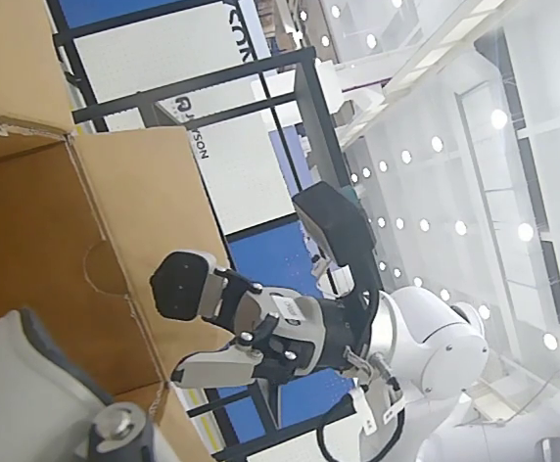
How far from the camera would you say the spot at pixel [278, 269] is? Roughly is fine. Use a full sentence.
In this image, the depth of the spot at pixel [278, 269] is roughly 123in.
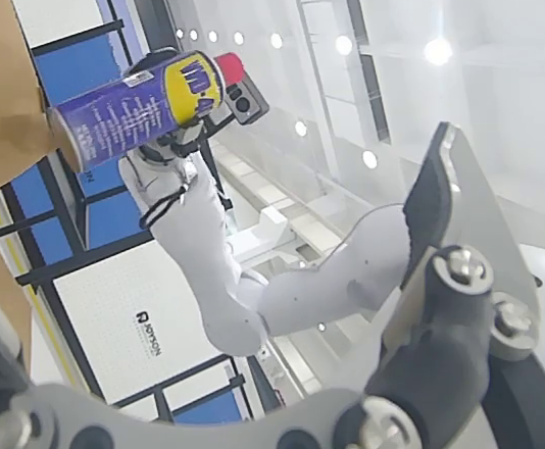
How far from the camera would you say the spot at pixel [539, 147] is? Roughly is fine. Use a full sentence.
In this image, the depth of the spot at pixel [539, 147] is roughly 189in.
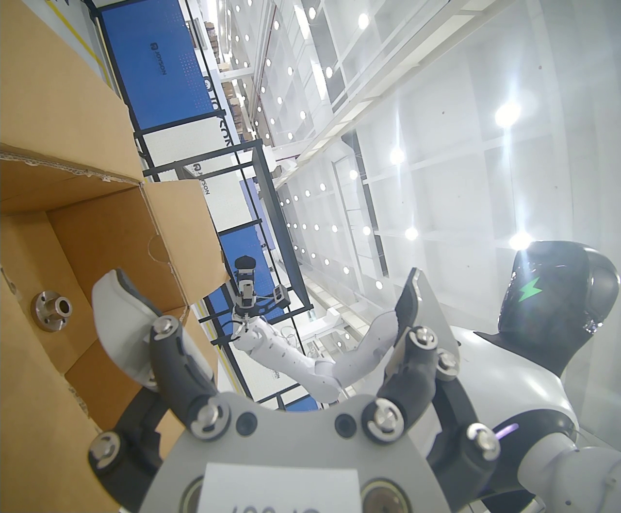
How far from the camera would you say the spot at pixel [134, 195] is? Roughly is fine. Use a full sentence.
In this image, the depth of the spot at pixel [134, 195] is roughly 15in.
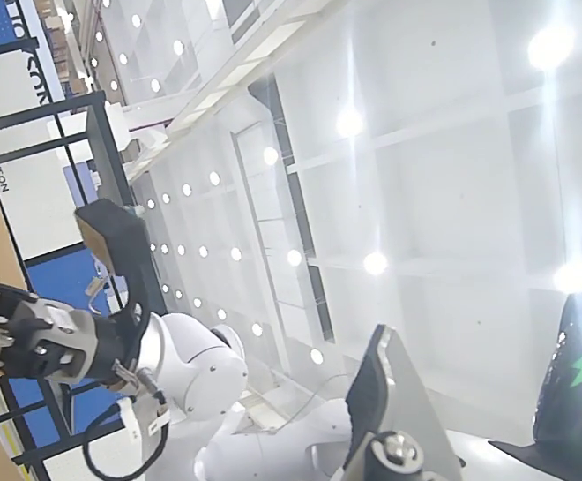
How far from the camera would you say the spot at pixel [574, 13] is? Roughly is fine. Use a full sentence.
In this image, the depth of the spot at pixel [574, 13] is roughly 156in.
